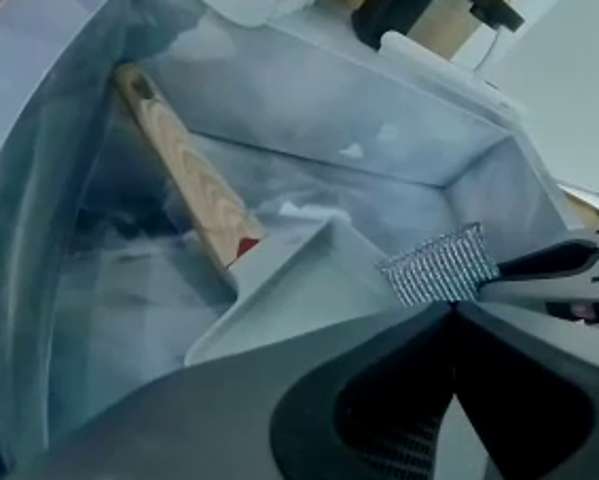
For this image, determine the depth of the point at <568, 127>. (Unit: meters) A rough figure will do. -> Close to 0.82 m.
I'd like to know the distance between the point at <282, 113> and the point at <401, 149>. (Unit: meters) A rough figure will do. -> It's about 0.14 m.
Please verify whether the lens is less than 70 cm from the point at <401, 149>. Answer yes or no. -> yes
